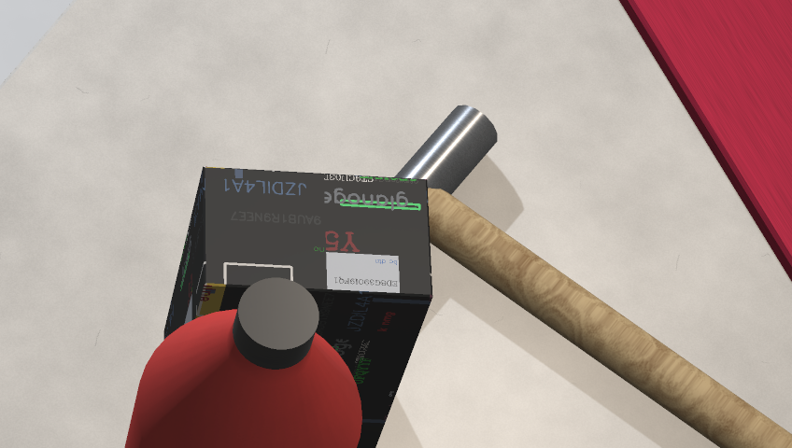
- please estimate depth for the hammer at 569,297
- Approximately 156 centimetres.
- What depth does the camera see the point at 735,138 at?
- Estimated at 164 centimetres.
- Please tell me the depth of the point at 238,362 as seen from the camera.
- The depth is 121 centimetres.
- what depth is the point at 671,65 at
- About 166 centimetres from the camera.
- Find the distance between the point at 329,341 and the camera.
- The point at 329,341 sits about 143 centimetres away.
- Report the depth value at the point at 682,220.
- I'd estimate 163 centimetres.
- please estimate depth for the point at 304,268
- I'd estimate 140 centimetres.
